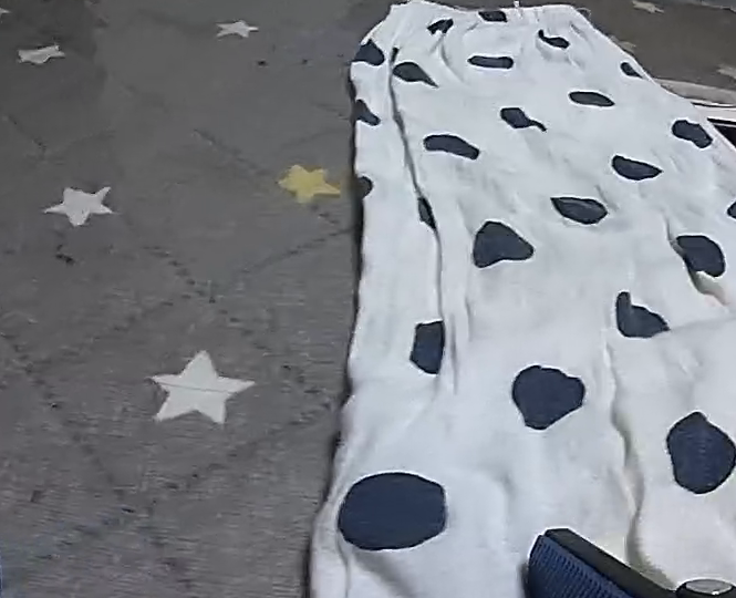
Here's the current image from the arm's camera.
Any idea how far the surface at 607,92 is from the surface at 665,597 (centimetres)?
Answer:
Roughly 30.4 centimetres
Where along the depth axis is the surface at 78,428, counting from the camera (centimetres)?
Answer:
Roughly 18.2 centimetres
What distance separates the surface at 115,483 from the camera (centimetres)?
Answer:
Roughly 17.0 centimetres
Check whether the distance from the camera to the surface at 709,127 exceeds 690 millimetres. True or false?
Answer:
False
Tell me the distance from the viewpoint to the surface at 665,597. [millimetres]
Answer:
Roughly 108 millimetres
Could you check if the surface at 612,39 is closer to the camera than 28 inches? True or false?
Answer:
True
